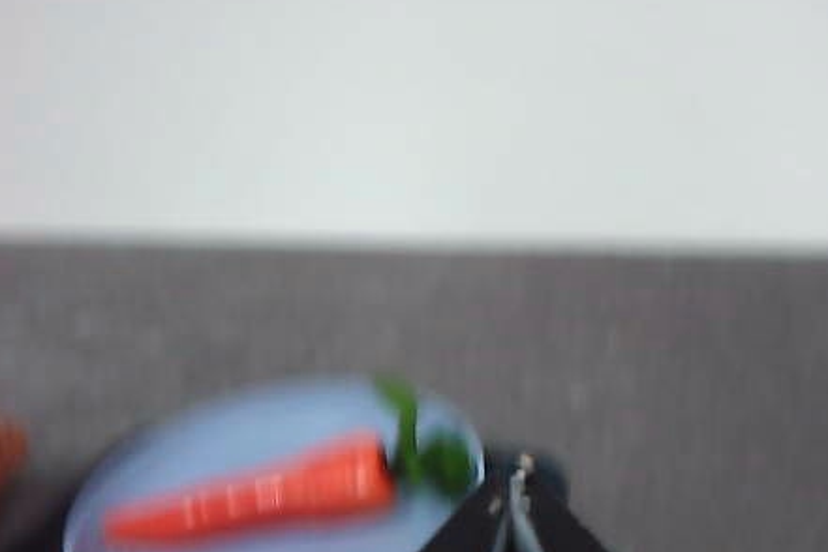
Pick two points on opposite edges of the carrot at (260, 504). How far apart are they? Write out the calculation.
True size ~ 13.0 cm
Opposite edges: (127, 546), (387, 465)
Size in pixels = sqrt((387 - 127)**2 + (546 - 465)**2) = 272 px
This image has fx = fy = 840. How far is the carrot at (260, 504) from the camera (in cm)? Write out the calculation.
Distance = focal length * true size / size in pixels = 840 * 13.0 / 272 = 40.1 cm
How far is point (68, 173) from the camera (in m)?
0.882
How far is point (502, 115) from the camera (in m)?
0.768
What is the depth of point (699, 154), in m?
0.751
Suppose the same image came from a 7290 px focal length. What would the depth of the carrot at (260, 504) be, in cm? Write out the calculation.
Distance = focal length * true size / size in pixels = 7290 * 13.0 / 272 = 348.4 cm
